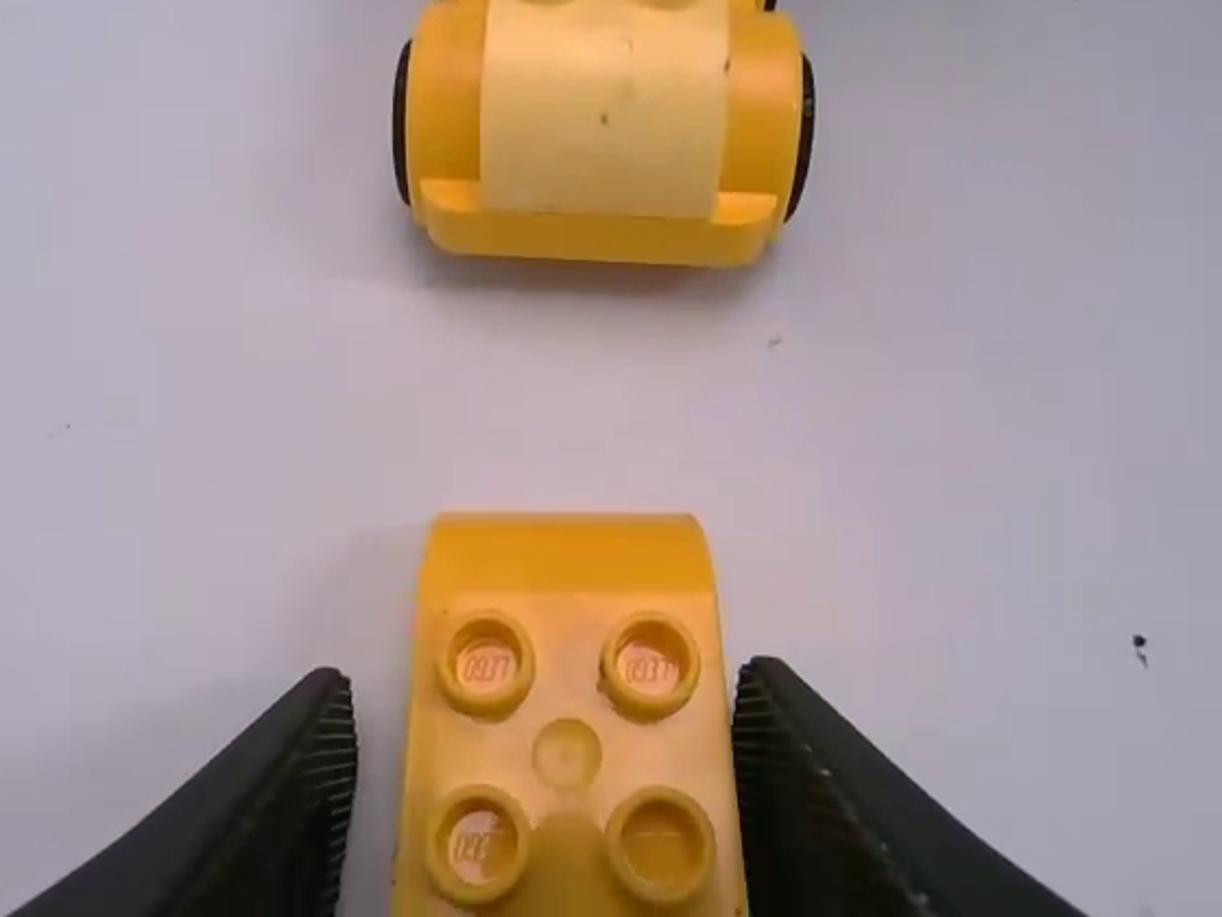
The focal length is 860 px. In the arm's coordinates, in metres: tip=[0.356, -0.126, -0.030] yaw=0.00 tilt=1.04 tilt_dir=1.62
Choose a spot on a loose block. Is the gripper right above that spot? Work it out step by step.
Loose block: pixel (568, 756)
Going straight down, the gripper lands at: (546, 710)
Gap right in the picture ≈ 0.003 m
Gap up in the picture ≈ -0.008 m
Picture right, in the arm's axes = (cos(yaw), sin(yaw)) = (cos(0.00), sin(0.00)) = (1.000, 0.000)
Picture up, in the arm's axes = (-sin(yaw), cos(yaw)) = (0.000, 1.000)
Move = gap right × picture right + gap up × picture up = 0.003 × (1.000, 0.000) + (-0.008) × (0.000, 1.000) = (0.003, -0.008) m
Target = tip + move = (0.356, -0.126) + (0.003, -0.008) = (0.359, -0.134) m
Length of the move = √(0.003² + (-0.008)²) = 0.009 m
Lined up (within 0.02 m)? 0.009 < 0.02, so yes
